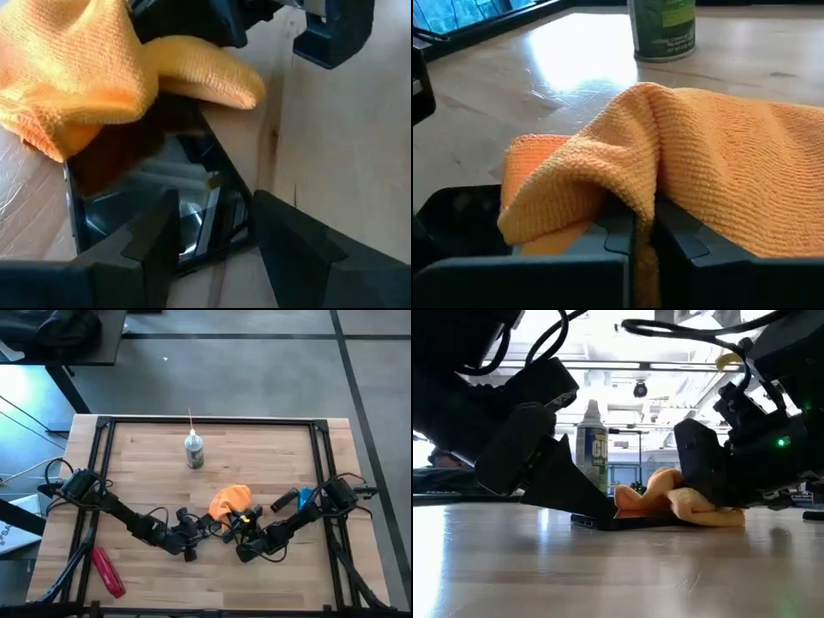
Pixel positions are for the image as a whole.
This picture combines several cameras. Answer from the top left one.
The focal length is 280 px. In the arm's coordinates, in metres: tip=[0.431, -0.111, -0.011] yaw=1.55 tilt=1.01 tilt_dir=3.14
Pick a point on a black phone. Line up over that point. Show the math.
Black phone: pixel (141, 201)
Going straight down, the gripper lands at: (214, 213)
Error right in the picture ≈ -0.031 m
Error up in the picture ≈ 0.006 m
Picture right, in the arm's axes = (cos(yaw), sin(yaw)) = (cos(1.55), sin(1.55)) = (0.021, 1.000)
Picture up, in the arm's axes = (-sin(yaw), cos(yaw)) = (-1.000, 0.021)
Move = error right · picture right + error up · picture up = -0.031 · (0.021, 1.000) + 0.006 · (-1.000, 0.021) = (-0.007, -0.031) m
Goal = tip + move = (0.431, -0.111) + (-0.007, -0.031) = (0.424, -0.142) m
Distance to move = √((-0.007)² + (-0.031)²) = 0.032 m
Lined up to begin with (within 0.02 m)? 0.032 ≥ 0.02, so no
